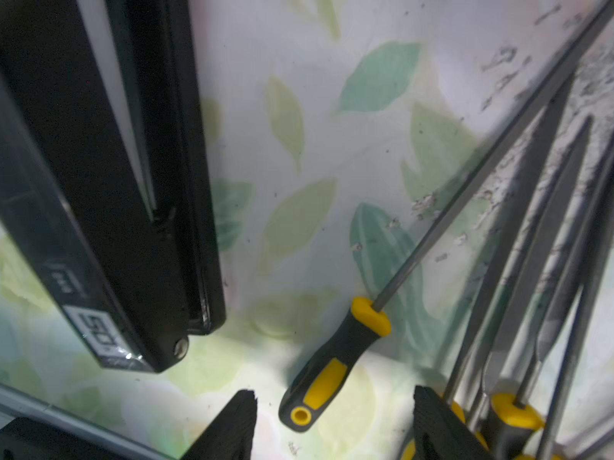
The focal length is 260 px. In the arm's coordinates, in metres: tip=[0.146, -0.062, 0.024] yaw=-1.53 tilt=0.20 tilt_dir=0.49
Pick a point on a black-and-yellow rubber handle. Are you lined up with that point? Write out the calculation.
Black-and-yellow rubber handle: pixel (317, 384)
Spot straight below the gripper: (336, 380)
Error right in the picture: about -0.007 m
Error up in the picture: about -0.002 m
Picture right, in the arm's axes = (cos(yaw), sin(yaw)) = (cos(-1.53), sin(-1.53)) = (0.041, -0.999)
Picture up, in the arm's axes = (-sin(yaw), cos(yaw)) = (0.999, 0.041)
Move = error right * picture right + error up * picture up = -0.007 * (0.041, -0.999) + (-0.002) * (0.999, 0.041) = (-0.002, 0.007) m
Target = tip + move = (0.146, -0.062) + (-0.002, 0.007) = (0.144, -0.055) m
Length of the move = sqrt((-0.002)^2 + 0.007^2) = 0.007 m
Lined up (within 0.02 m)? 0.007 < 0.02, so yes
